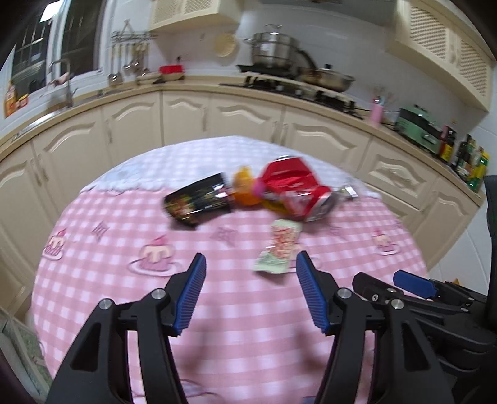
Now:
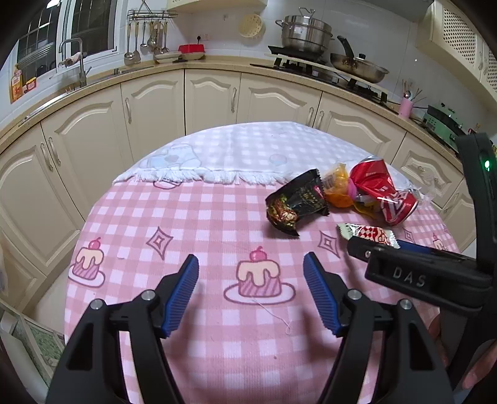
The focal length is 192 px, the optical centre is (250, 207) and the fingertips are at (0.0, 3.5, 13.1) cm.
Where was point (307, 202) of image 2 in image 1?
[205, 200]
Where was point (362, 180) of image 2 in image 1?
[270, 179]
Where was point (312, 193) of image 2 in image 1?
[213, 192]
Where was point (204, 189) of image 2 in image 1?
[138, 195]
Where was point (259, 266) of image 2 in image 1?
[158, 249]
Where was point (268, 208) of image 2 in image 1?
[168, 206]
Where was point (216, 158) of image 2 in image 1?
[154, 171]
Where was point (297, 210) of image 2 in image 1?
[194, 207]
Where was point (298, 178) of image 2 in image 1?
[201, 181]
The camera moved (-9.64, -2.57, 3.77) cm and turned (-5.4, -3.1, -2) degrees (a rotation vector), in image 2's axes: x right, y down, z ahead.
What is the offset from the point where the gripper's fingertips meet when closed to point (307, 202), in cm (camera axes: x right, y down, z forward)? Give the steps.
Same point in image 1: (205, 200)
Lens distortion: small
Without the rotation = (205, 200) rotated by (5.4, 3.1, 2) degrees = (216, 181)
Parallax in x = 216 - 307 = -91 px
Pixels from centre = 216 - 250 = -34 px
Depth = (focal length * move right - pixels from centre * move ahead) / parallax = (192 * (-9.64) - (-34) * 3.77) / (-91) = (-1850.88 - (-128.18)) / (-91) = -1722.7 / (-91) = 18.9 cm
Right of the camera ~ 5.8 cm
Down from the camera ~ -0.5 cm
Offset = (right, down, depth) - fingertips = (5.8, -0.5, 18.9) - (0.0, 3.5, 13.1) = (5.8, -4.0, 5.8) cm
Would closing now pinch that exact spot? no
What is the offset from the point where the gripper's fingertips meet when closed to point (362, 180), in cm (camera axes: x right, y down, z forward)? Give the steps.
Same point in image 1: (270, 179)
Lens distortion: too large to triangulate
Estimated depth ~ 20.4 cm
Right of the camera ~ 13.8 cm
Down from the camera ~ -3.4 cm
Offset = (right, down, depth) - fingertips = (13.8, -3.4, 20.4) - (0.0, 3.5, 13.1) = (13.8, -6.9, 7.3) cm
Would closing now pinch that exact spot? no
